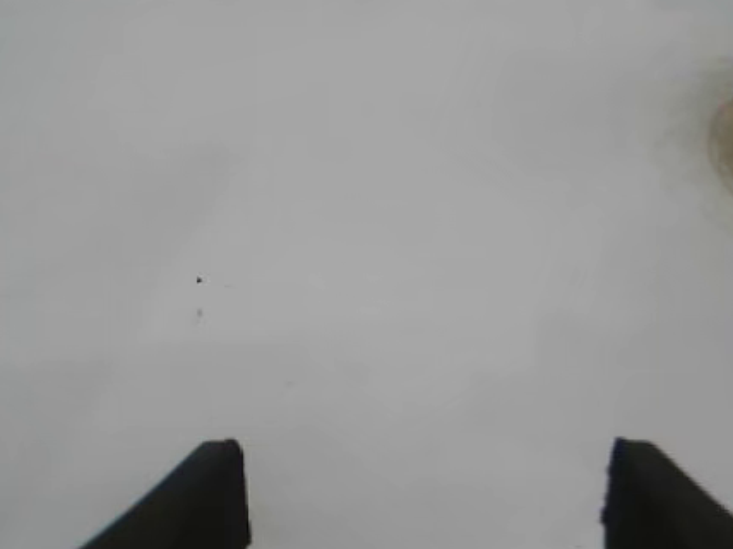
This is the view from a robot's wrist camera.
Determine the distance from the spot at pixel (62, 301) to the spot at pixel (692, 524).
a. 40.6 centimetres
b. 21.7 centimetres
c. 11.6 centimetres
a. 40.6 centimetres

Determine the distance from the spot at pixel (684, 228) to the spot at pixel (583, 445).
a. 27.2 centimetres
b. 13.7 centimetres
b. 13.7 centimetres

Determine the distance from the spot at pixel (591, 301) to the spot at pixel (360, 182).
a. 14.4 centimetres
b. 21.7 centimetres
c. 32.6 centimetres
a. 14.4 centimetres

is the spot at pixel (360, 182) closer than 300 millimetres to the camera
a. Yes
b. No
b. No

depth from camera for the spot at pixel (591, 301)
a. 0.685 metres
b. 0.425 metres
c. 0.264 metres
b. 0.425 metres

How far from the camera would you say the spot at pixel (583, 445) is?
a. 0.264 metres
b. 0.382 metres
b. 0.382 metres

